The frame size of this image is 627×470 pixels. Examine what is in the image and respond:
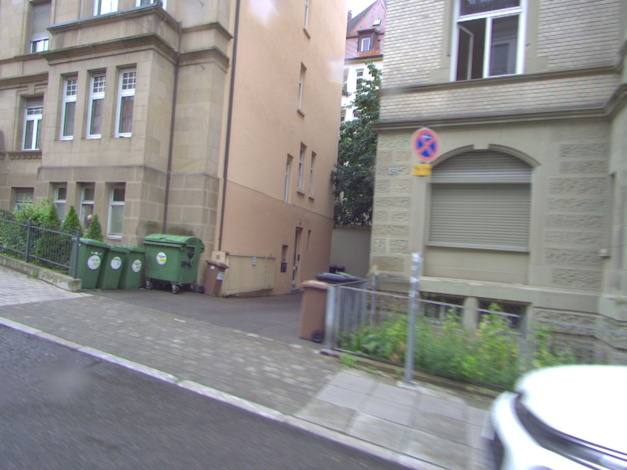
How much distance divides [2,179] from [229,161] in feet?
28.7

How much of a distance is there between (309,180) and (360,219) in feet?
28.8

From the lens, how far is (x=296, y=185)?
1685cm

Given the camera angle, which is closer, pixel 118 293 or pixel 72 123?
pixel 118 293

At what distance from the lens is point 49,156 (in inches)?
444

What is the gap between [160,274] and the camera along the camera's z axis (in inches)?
378

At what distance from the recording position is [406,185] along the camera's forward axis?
8.77 m

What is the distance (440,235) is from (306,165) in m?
10.1

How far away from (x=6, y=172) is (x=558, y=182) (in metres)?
16.7

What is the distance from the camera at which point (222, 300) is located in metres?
10.2

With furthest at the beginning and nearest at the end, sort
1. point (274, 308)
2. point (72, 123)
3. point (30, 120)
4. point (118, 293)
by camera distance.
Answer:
point (30, 120), point (72, 123), point (274, 308), point (118, 293)

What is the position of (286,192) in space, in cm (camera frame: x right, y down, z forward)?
(-117, -170, 1628)

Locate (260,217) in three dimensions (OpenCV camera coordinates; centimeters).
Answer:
(-191, -58, 1364)

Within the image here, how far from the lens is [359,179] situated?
2012 cm

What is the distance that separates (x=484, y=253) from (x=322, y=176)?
41.4ft

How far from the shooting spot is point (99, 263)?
8.26 metres

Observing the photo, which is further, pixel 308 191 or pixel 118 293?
pixel 308 191

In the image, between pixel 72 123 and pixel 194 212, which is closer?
pixel 194 212

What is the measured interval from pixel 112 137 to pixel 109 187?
135 cm

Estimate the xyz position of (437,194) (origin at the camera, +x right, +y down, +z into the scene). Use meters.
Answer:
(2.77, -0.88, 8.91)

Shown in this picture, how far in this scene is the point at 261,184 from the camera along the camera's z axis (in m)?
13.8

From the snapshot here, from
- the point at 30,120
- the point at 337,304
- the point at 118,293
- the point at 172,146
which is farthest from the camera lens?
the point at 30,120

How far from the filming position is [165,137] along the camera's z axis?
35.4 feet
